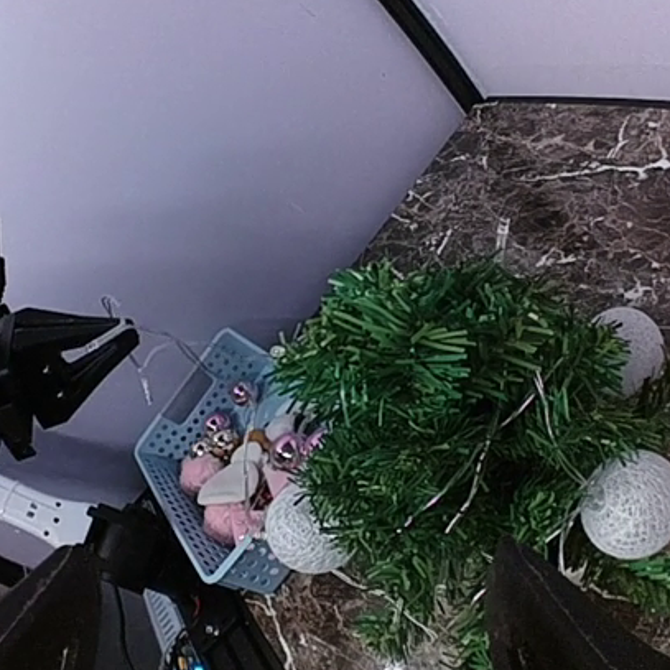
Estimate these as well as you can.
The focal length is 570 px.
[request] In the camera image, if the gripper moves a little to the left, is it moving away from or toward the fluffy white ornament near (632, 511)?
[reply] Away from.
[request] For the shortest reach from an image edge to the fluffy white ornament near (632, 511), should the arm enter from the left or right edge?
[reply] Right.
